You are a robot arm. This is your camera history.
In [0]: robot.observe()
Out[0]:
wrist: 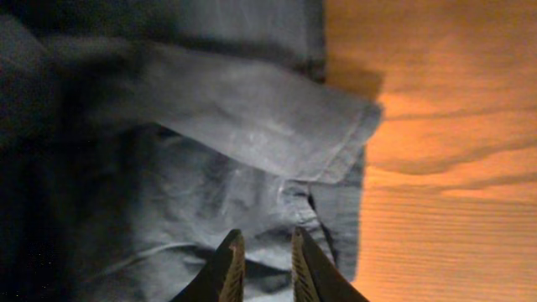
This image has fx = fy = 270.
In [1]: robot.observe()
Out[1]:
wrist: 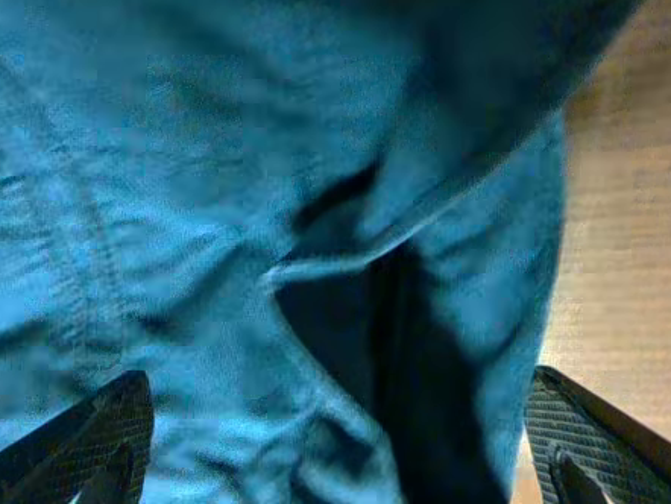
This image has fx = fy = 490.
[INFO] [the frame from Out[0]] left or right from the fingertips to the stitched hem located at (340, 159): Right.
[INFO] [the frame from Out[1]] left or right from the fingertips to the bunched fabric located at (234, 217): Left.
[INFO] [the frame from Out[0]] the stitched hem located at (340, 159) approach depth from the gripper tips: 8.8 cm.
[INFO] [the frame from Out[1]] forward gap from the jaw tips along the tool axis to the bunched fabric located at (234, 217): 3.3 cm.
